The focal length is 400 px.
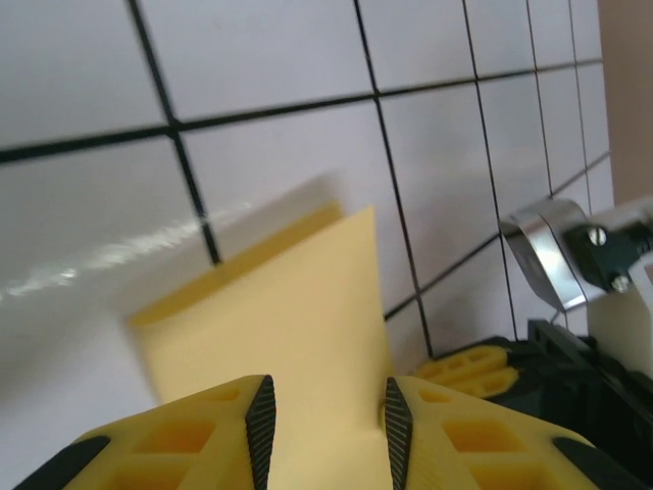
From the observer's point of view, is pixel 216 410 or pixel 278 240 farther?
pixel 278 240

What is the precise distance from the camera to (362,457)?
0.181 metres

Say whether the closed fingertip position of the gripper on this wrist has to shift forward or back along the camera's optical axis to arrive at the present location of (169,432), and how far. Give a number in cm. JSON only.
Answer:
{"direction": "back", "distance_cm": 2.4}

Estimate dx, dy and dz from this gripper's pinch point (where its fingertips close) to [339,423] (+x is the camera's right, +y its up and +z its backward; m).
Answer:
(0.005, -0.041, -0.078)

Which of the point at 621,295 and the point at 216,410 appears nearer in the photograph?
the point at 216,410

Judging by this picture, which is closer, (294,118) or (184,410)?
(184,410)

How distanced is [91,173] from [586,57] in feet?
1.516

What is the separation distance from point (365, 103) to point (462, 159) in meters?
0.086

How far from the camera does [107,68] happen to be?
0.364 feet

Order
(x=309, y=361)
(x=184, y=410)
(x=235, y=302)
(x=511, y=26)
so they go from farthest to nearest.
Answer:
1. (x=511, y=26)
2. (x=309, y=361)
3. (x=235, y=302)
4. (x=184, y=410)

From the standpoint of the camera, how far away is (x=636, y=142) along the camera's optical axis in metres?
0.489

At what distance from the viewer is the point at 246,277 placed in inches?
5.55

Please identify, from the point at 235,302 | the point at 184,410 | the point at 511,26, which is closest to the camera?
the point at 184,410

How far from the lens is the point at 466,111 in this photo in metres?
0.240

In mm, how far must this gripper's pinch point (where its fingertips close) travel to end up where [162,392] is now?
59

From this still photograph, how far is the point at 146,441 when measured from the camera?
0.064 metres

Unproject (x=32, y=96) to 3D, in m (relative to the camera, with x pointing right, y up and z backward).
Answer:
(-0.073, 0.038, -0.100)

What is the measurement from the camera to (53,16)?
10.3 centimetres

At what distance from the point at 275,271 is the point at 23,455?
0.087m

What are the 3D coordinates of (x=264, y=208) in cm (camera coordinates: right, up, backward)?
(-2.2, 1.4, -14.6)

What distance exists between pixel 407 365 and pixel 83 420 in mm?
144

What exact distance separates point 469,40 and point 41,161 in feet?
0.784

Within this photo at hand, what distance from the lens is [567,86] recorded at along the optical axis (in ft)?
1.179

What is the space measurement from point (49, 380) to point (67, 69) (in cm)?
8.1

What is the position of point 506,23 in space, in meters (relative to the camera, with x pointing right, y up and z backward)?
(0.126, 0.155, -0.277)

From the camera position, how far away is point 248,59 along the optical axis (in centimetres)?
14.1

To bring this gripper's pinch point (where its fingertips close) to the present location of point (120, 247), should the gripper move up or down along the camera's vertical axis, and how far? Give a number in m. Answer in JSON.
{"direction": "up", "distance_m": 0.034}
